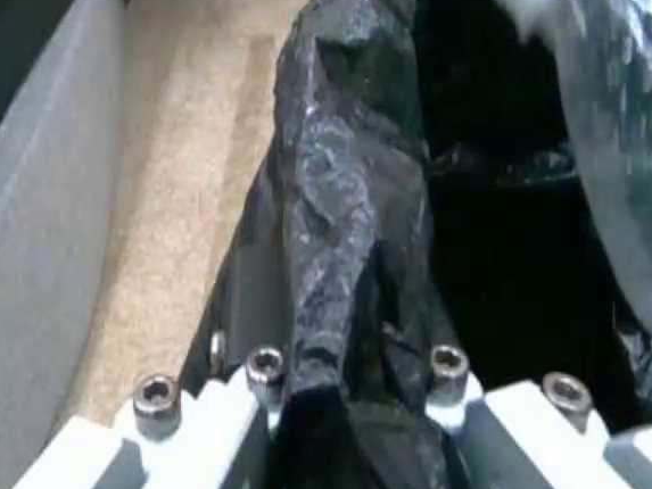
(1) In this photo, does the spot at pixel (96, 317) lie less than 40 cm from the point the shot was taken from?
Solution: No.
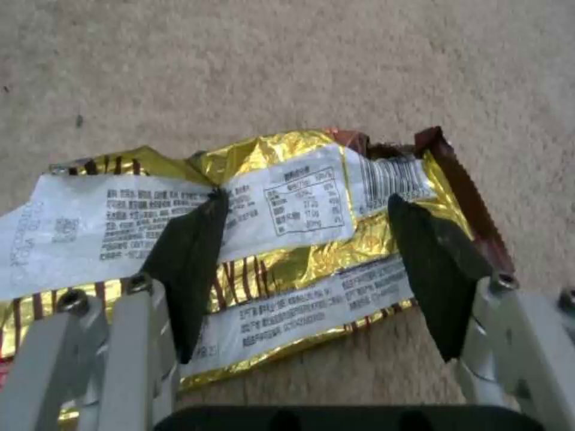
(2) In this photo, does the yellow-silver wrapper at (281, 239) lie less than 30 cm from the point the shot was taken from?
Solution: Yes.
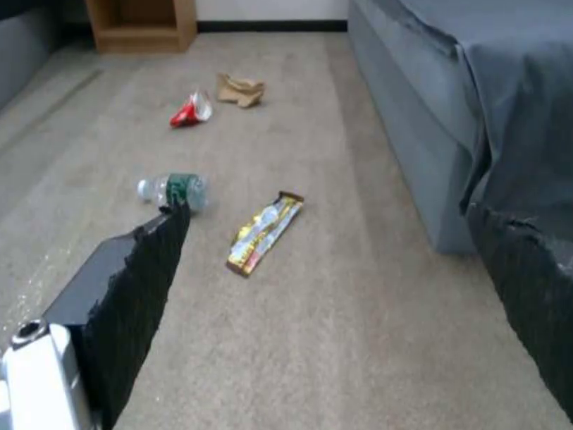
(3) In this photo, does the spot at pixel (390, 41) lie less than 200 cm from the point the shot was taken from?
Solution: Yes.
